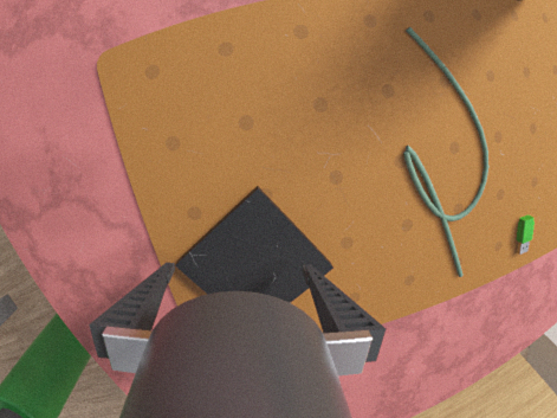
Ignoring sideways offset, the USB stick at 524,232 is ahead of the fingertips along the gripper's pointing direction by 1.9cm.
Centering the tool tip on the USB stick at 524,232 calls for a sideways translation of 24.6cm to the right.
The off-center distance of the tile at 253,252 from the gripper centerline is 1.0cm to the right.
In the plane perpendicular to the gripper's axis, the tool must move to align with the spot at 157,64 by 5.0cm to the left and 11.9cm up.
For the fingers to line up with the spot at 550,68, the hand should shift 27.0cm to the right.
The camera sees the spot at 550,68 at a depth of 16.6cm.
